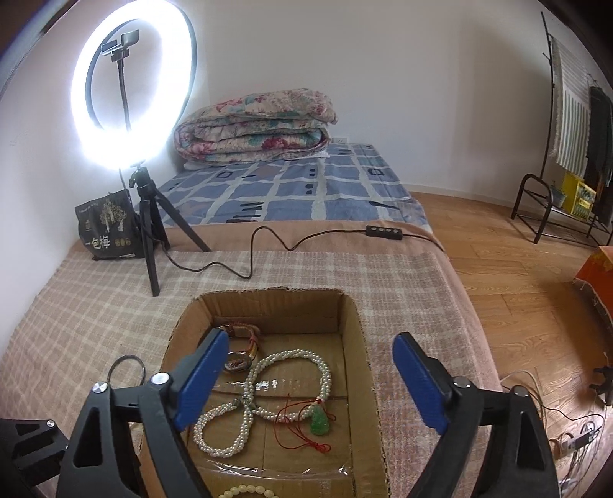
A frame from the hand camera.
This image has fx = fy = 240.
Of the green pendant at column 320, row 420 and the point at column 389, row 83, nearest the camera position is the green pendant at column 320, row 420.
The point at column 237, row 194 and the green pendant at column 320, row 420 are 0.649 m apart.
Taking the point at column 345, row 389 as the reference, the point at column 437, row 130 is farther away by 0.951 m.
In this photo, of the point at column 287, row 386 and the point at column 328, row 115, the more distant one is the point at column 328, row 115.
